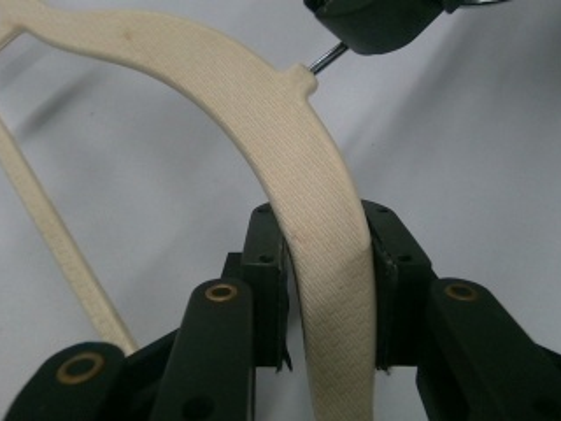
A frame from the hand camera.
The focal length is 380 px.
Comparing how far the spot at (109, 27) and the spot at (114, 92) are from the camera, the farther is the spot at (114, 92).
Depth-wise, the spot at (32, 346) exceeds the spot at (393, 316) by 3.4cm.
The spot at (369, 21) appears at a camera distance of 7.9cm.
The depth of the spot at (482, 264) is 12.4cm.
